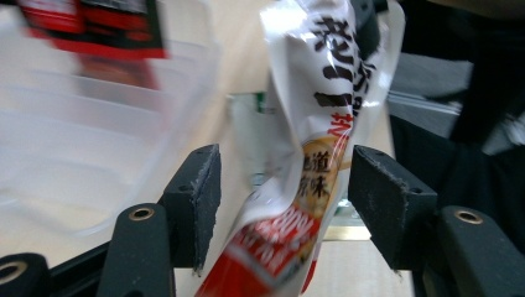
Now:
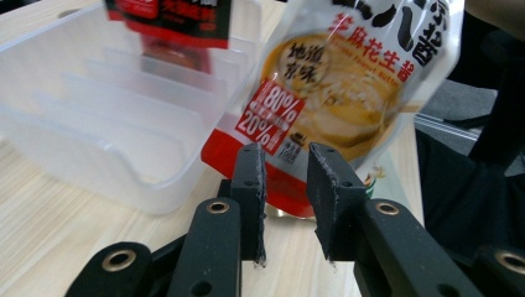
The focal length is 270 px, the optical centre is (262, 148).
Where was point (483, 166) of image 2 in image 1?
[463, 147]
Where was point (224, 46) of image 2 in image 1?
[161, 56]
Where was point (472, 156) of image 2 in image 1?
[452, 136]
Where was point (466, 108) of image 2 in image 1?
[444, 82]
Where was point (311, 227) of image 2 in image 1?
hidden
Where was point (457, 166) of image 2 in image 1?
[437, 151]
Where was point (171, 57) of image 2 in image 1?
[108, 74]
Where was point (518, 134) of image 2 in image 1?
[494, 109]
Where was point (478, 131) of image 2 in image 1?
[459, 105]
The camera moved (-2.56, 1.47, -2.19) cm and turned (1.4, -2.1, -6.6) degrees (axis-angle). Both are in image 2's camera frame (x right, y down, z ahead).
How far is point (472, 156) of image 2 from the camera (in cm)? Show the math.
Same point in image 1: (452, 136)
Lens distortion: small
With the camera's turn undone = (452, 136) rotated by (-1.4, 2.1, 6.6) degrees = (467, 165)
Disparity in y = 165 - 156 = 9 px, too small to triangulate
Estimated depth: about 46.6 cm
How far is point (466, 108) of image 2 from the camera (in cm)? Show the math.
Same point in image 1: (444, 82)
Lens distortion: small
With the camera's turn undone = (444, 82) rotated by (-1.4, 2.1, 6.6) degrees = (464, 110)
Disparity in x = 464 - 466 = -2 px, too small to triangulate
Estimated depth: about 147.1 cm
